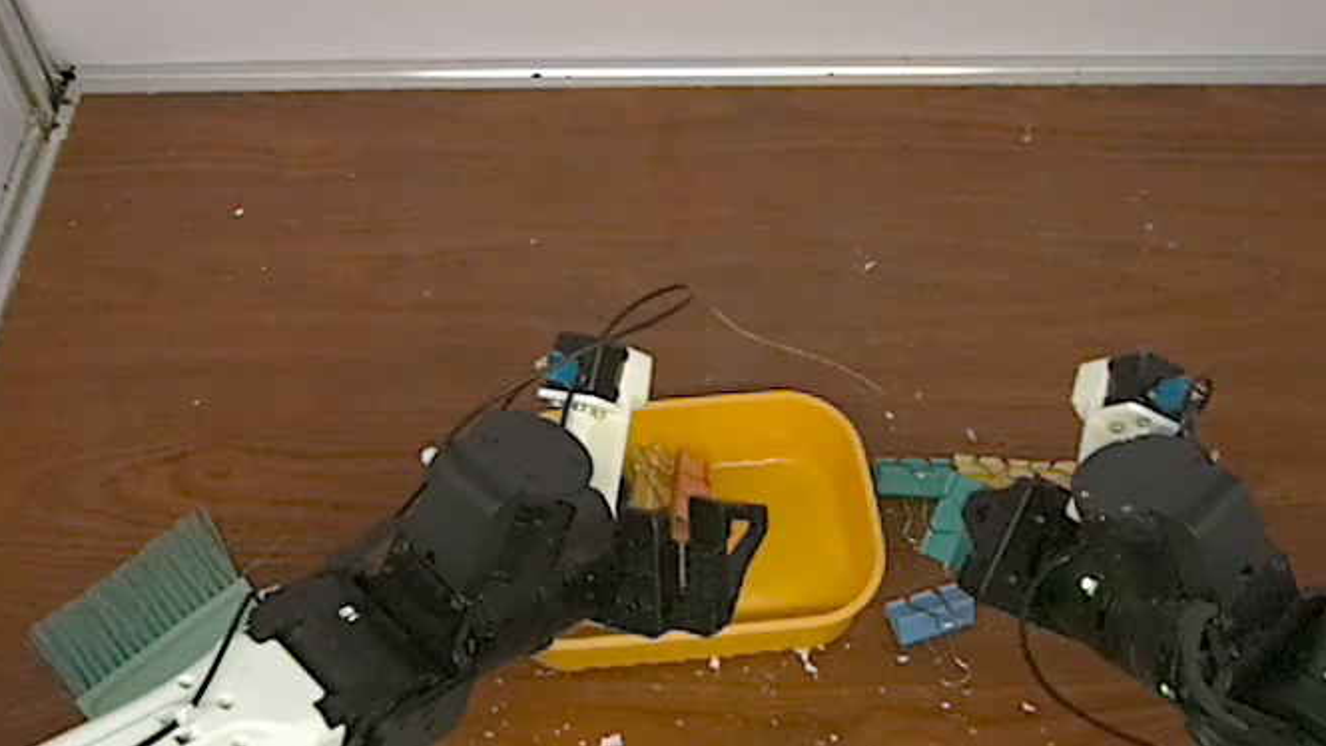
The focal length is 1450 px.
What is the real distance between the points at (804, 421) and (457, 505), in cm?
37.5
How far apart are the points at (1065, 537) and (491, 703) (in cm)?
38.5
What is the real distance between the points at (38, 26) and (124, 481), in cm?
45.7
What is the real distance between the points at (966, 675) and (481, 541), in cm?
42.5
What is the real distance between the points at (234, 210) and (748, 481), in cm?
47.1
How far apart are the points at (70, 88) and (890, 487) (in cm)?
79.4
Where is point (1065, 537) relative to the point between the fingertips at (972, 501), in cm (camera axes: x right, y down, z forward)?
2.2, -0.4, -10.5
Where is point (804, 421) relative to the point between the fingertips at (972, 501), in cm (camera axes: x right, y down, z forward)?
-8.0, -2.6, 12.8
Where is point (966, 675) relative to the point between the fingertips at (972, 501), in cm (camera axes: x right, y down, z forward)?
1.7, 12.6, 9.0
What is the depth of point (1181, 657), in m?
0.58
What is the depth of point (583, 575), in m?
0.70
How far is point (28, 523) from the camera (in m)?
0.99
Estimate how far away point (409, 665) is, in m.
0.60
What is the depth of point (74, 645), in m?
0.91
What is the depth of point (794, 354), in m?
1.06
